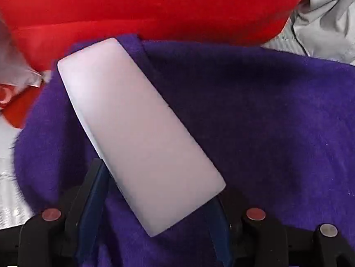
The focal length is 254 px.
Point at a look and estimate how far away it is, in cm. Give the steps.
Position in the image: (136, 132)
Edges: (98, 155), (169, 107)
Size in pixels = √((169 - 98)² + (155 - 107)²) = 86 px
Real size ≈ 3.1 cm
Distance from the camera = focal length · real size / size in pixels = 254 · 3.1 / 86 = 9.2 cm
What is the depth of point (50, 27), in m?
0.16
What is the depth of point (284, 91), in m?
0.20
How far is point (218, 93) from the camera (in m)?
0.20
